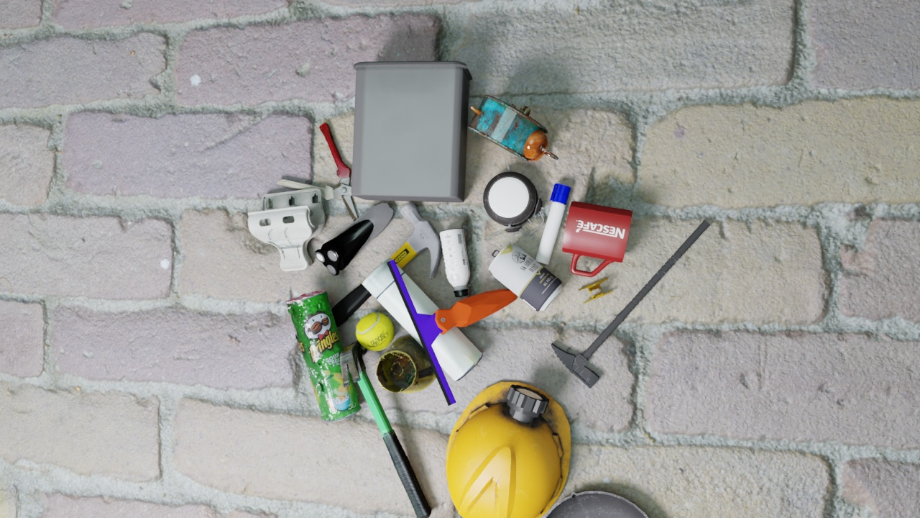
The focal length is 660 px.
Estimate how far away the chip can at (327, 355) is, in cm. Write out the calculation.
Edges: (305, 294), (343, 418)
True span across the view ≈ 22.5 cm
Apparent span = sqrt((343 - 305)^2 + (418 - 294)^2) = 130 px
Depth = focal length * true span / apparent span = 660 * 22.5 / 130 = 114.2 cm
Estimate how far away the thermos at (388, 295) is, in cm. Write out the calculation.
Edges: (374, 269), (470, 370)
True span across the view ≈ 23.2 cm
Apparent span = sqrt((470 - 374)^2 + (370 - 269)^2) = 139 px
Depth = focal length * true span / apparent span = 660 * 23.2 / 139 = 110.2 cm
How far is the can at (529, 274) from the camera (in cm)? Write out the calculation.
Edges: (493, 251), (554, 298)
True span across the view ≈ 12.6 cm
Apparent span = sqrt((554 - 493)^2 + (298 - 251)^2) = 77 px
Depth = focal length * true span / apparent span = 660 * 12.6 / 77 = 108.0 cm
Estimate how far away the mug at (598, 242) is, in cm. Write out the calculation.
Edges: (602, 205), (590, 277)
True span across the view ≈ 11.6 cm
Apparent span = sqrt((602 - 590)^2 + (277 - 205)^2) = 73 px
Depth = focal length * true span / apparent span = 660 * 11.6 / 73 = 104.9 cm
